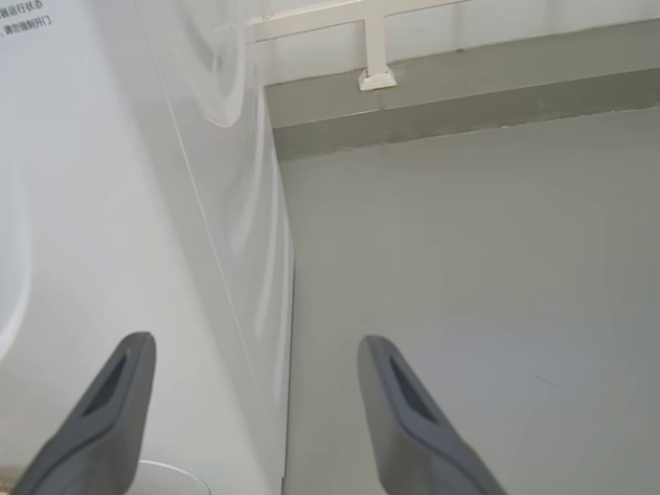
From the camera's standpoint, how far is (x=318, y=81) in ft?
3.66

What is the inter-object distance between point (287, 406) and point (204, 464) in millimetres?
157

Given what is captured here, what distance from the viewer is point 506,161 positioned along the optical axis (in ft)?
3.07

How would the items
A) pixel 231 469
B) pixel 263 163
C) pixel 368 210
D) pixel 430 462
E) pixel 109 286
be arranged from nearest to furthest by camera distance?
pixel 430 462 < pixel 109 286 < pixel 231 469 < pixel 263 163 < pixel 368 210

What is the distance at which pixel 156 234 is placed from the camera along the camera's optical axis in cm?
25.6

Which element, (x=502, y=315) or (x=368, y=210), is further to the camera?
(x=368, y=210)

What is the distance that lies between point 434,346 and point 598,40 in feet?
2.63

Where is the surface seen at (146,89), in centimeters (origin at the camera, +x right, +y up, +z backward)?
(-8.5, 7.4, -23.4)

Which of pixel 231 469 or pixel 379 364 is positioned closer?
pixel 379 364

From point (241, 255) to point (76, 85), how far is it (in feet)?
0.67

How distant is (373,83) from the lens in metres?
1.05

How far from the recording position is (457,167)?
3.094 feet

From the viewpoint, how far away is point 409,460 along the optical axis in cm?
8.3

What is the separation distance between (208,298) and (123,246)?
0.06 metres

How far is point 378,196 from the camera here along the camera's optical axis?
2.966ft

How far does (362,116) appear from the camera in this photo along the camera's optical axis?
100.5 cm

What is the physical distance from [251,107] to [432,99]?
1.867ft

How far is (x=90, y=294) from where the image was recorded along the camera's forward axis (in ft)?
0.92

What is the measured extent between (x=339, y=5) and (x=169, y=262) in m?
0.83

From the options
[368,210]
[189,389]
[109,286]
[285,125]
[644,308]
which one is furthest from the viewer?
[285,125]

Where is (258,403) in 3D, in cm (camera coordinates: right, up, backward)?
(-5.6, -12.3, -39.9)

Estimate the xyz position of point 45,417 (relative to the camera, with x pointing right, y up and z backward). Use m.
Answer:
(-0.212, -0.128, -0.355)
